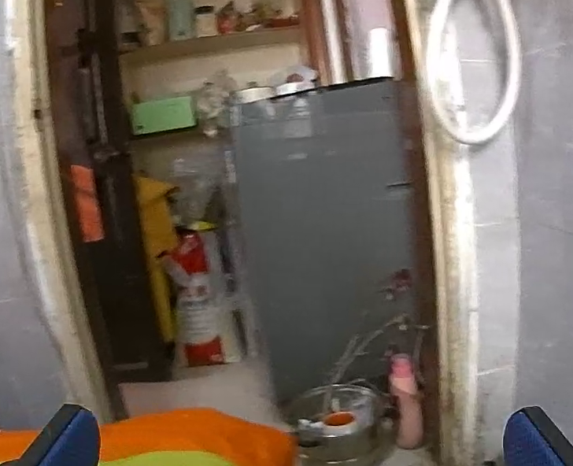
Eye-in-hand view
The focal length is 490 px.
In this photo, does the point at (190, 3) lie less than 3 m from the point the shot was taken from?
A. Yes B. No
A.
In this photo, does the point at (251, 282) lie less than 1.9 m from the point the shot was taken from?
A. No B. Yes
B.
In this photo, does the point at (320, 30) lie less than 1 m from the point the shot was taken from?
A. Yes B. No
B.
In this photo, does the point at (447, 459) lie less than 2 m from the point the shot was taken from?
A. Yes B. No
A.
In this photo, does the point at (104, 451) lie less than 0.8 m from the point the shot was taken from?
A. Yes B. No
A.
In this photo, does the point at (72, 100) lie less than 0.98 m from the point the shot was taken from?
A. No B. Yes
A.
